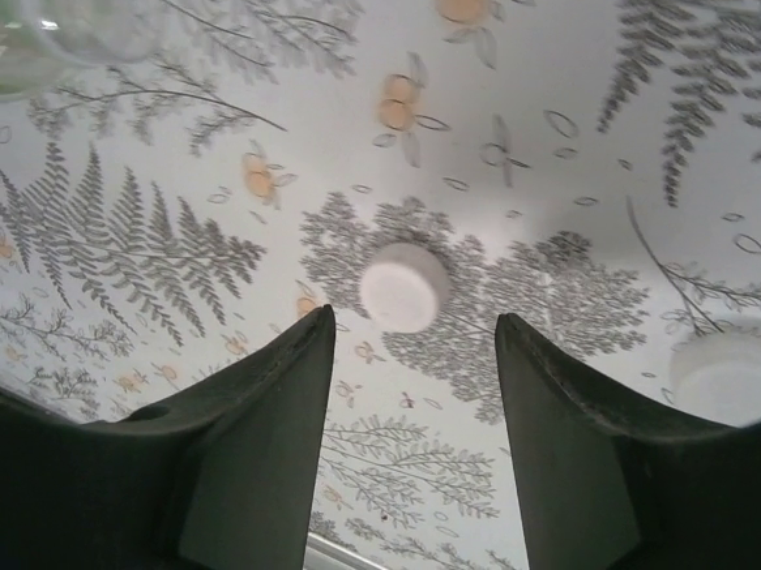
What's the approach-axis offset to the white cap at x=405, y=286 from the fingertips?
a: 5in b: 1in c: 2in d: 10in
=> b
